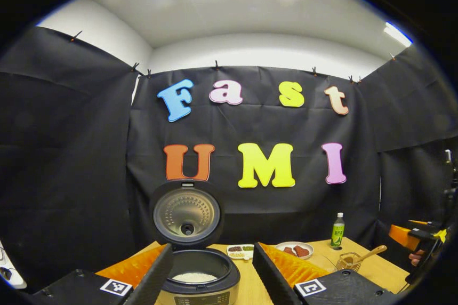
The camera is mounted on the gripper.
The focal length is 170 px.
1. Which of these is closer to the viewer: the green bottle or the lid near (185, 209)?
The nearer one is the lid.
2. the lid near (185, 209), width
Give it in m.
I'd put it at 0.216 meters.
3. Can you tell how far the rice cooker is from the camera (m)?
It's about 0.285 meters away.
